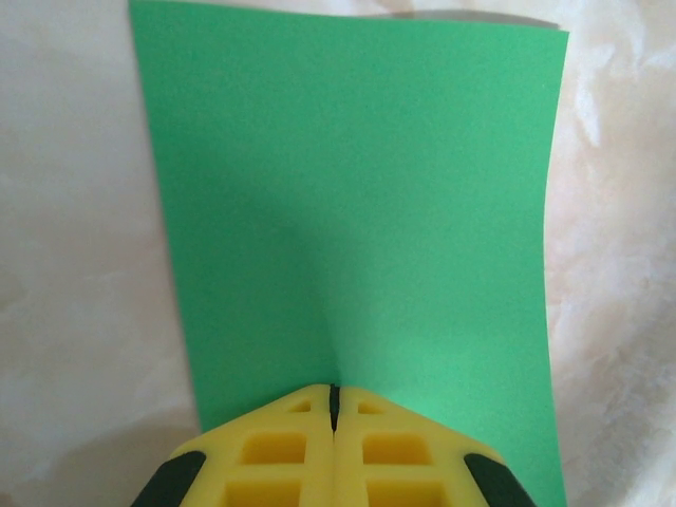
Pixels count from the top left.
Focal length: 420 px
> Find the depth of the sheet at <349, 211>. Answer in cm. Return JSON.
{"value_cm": 8.5}
> Which is nearer to the camera, would you say: point <563, 251> or point <44, 138>? Return JSON.
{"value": "point <44, 138>"}
> What's the camera depth reading for point <627, 444> in cm? Return JSON.
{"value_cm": 17.0}
> Is point <97, 392> set back farther from the camera than point <427, 293>? Return JSON.
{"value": false}
> Kindly provide the distance between the sheet at <349, 211> and point <427, 293>. Answer in cm. Return JSON.
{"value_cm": 3.0}
> Distance of point <153, 144> from the lens in cm? Return JSON.
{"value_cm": 6.7}
> What's the depth of point <241, 318> in this frame in cm? Return JSON.
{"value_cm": 8.1}
